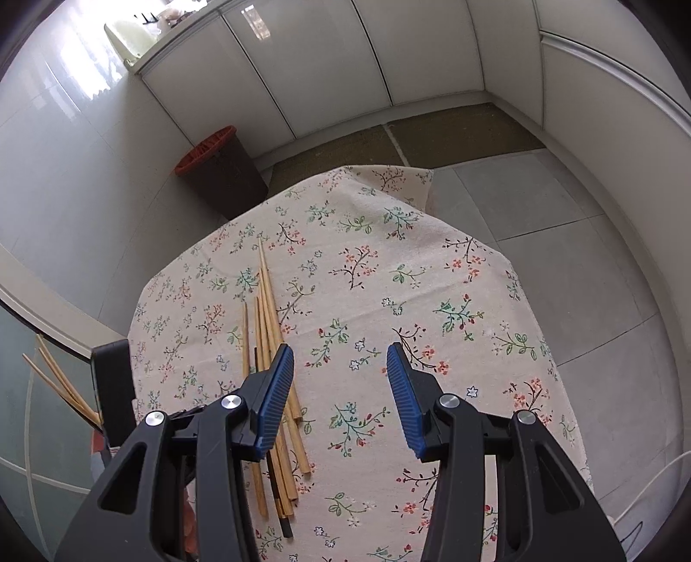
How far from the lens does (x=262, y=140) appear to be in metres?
0.933

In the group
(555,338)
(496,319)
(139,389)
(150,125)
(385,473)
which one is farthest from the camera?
(150,125)

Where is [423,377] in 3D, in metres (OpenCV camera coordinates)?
(0.031, 0.034, 0.093)

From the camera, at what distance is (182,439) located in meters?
0.062

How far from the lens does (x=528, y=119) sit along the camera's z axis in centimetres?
59.6

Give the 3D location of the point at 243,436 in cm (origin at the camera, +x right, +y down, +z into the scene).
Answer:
(-2.9, 4.4, 6.6)

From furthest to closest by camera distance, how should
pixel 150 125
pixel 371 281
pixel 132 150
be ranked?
pixel 150 125, pixel 132 150, pixel 371 281

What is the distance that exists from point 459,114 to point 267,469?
46.42 inches

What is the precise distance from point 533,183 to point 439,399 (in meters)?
0.751

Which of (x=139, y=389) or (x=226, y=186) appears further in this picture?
(x=226, y=186)

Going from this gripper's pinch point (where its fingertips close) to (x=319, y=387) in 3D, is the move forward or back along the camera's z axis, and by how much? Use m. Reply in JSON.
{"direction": "forward", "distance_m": 0.097}

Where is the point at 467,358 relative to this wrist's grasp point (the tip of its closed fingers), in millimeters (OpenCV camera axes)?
(100, 21, 62)

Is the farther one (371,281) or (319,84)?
(319,84)

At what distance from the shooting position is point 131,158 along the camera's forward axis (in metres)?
0.582

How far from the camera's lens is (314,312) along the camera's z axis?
0.886 ft

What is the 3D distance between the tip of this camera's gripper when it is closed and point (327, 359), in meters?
0.113

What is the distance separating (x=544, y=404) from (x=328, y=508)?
0.627ft

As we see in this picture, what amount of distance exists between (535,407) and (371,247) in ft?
0.744

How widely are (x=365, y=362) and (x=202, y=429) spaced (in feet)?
0.571

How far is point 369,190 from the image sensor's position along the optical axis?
0.330 meters

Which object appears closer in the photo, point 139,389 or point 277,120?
point 139,389

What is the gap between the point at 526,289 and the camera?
1.445 ft

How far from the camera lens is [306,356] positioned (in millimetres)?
247

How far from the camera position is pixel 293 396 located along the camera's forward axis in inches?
8.86

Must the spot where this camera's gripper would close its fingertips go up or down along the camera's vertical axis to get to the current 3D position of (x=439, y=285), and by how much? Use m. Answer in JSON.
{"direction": "up", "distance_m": 0.038}

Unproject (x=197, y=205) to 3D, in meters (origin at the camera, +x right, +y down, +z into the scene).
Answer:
(-0.555, -0.315, 0.893)

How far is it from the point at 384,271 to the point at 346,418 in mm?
145
